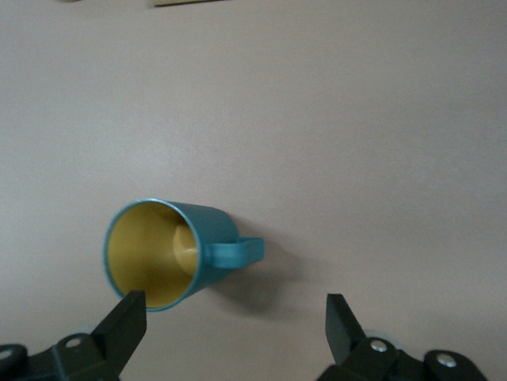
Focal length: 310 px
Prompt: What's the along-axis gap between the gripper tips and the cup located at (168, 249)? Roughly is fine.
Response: It's 13 centimeters.

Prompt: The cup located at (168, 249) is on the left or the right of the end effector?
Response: Easy: left.

